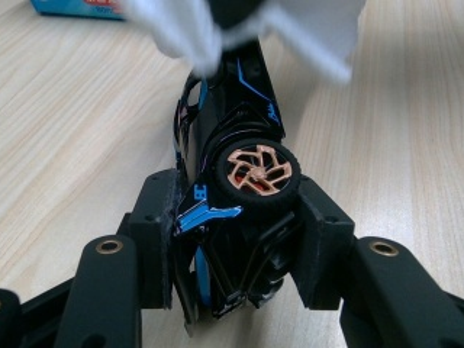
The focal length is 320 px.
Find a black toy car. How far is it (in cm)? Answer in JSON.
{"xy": [239, 170], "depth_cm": 7.2}
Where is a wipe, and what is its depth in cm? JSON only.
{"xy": [315, 25], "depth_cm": 12.7}
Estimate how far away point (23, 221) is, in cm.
15.4
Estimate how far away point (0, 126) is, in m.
0.20
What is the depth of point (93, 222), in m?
0.15
